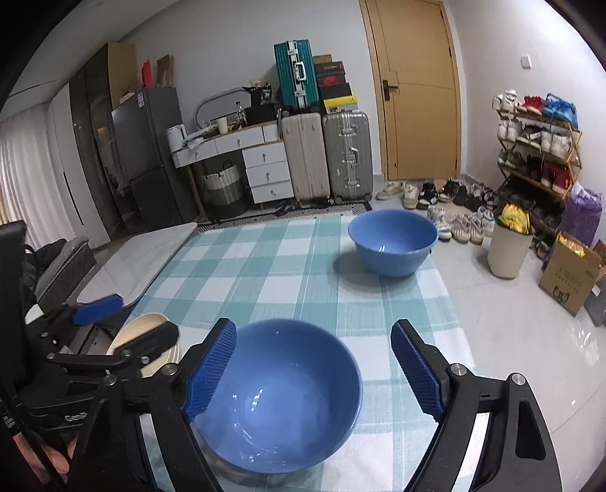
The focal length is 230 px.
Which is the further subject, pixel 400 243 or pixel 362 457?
pixel 400 243

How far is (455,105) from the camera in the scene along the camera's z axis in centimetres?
165.1

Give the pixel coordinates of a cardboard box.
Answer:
[572, 273]

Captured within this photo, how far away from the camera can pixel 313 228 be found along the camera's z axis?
62.7 cm

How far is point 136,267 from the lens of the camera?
804mm

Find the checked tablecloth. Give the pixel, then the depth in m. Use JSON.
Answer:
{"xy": [265, 273], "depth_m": 0.496}

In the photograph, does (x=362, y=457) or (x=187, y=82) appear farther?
(x=187, y=82)

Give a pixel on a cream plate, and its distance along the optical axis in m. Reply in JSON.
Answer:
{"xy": [138, 327], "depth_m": 0.352}

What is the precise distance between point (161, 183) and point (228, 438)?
219.2 cm

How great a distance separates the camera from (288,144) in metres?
1.602

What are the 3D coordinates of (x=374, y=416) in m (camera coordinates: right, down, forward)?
(0.073, 0.185, 0.229)

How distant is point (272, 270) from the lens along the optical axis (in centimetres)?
49.9

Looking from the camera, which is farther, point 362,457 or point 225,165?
point 225,165

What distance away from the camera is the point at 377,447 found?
19.5cm

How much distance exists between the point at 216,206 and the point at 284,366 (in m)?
1.969

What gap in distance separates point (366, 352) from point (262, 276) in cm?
27.5

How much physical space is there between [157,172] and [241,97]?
3.347 ft

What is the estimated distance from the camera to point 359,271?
45.8cm

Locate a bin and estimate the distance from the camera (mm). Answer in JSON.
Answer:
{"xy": [508, 250], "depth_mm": 827}

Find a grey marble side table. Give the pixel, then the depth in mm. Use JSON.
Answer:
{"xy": [140, 257], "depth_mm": 868}

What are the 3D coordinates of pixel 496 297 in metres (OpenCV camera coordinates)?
(0.864, 0.164, 0.838)

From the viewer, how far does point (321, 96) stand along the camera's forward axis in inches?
58.17
